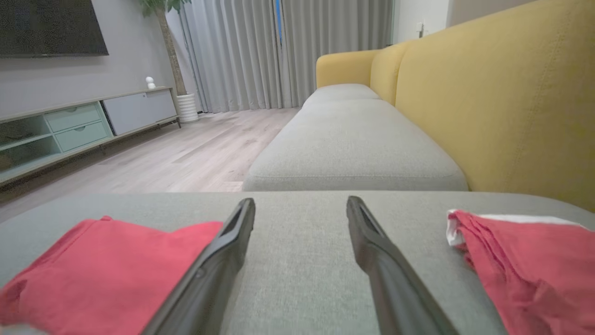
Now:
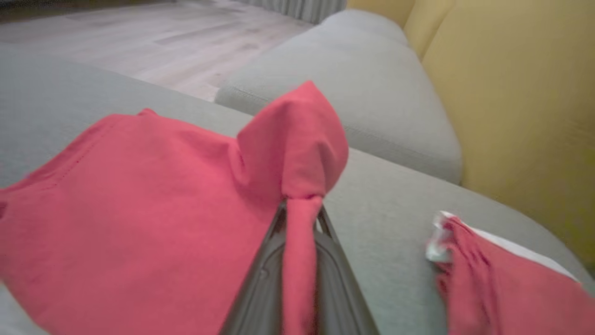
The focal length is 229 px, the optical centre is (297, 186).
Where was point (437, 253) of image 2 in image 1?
[452, 238]
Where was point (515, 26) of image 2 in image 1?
[454, 58]
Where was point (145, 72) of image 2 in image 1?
[173, 188]
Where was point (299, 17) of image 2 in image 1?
[282, 107]
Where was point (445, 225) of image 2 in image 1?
[449, 216]
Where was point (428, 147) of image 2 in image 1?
[426, 170]
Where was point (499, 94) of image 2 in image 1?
[465, 110]
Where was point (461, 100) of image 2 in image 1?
[439, 124]
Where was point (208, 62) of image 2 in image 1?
[220, 164]
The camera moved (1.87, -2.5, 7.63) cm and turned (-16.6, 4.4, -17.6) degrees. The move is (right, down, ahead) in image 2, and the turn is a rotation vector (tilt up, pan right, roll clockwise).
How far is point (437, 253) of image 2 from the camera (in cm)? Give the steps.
Same point in image 1: (452, 238)
Lens distortion: small
Without the rotation = (452, 238) rotated by (16.6, -4.4, 17.6) degrees = (410, 209)
Parallax in y = 209 − 253 = -44 px
Pixels from centre = 209 − 186 = 23 px
Depth = (focal length × move down − pixels from centre × move ahead) / parallax = (229 × (-2.5) − 23 × 7.63) / (-44) = (-572.5 − 175.49) / (-44) = -747.99 / (-44) = 17.0 cm
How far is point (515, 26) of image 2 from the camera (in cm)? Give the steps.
Same point in image 1: (454, 58)
Lens distortion: too large to triangulate
Estimated depth ≈ 50.5 cm
